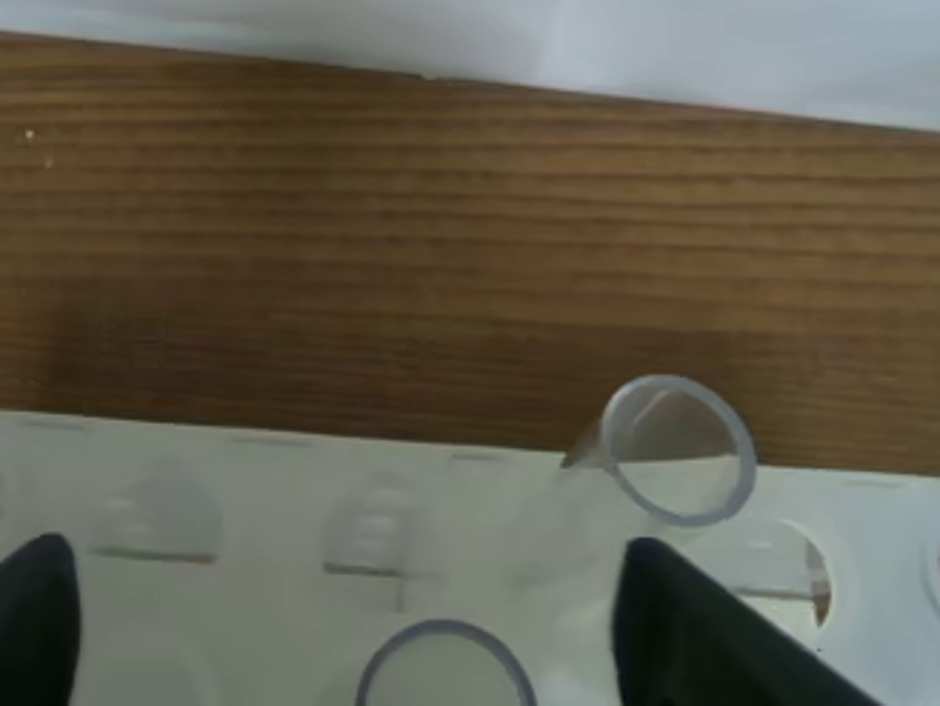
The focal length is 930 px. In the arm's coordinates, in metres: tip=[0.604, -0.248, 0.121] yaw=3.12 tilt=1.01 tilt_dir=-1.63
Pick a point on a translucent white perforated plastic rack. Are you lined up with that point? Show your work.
Translucent white perforated plastic rack: at (161, 515)
Going straight down, the gripper lands at: (326, 645)
Gap right in the picture ≈ -0.024 m
Gap up in the picture ≈ 0.015 m
Picture right, in the arm's axes = (cos(yaw), sin(yaw)) = (cos(3.12), sin(3.12)) = (-1.000, 0.022)
Picture up, in the arm's axes = (-sin(yaw), cos(yaw)) = (-0.022, -1.000)
Move = gap right * picture right + gap up * picture up = -0.024 * (-1.000, 0.022) + 0.015 * (-0.022, -1.000) = (0.024, -0.016) m
Target = tip + move = (0.604, -0.248) + (0.024, -0.016) = (0.628, -0.264) m
Distance to move = sqrt(0.024^2 + (-0.016)^2) = 0.029 m
Lined up (within 0.02 m)? 0.029 >= 0.02, so no
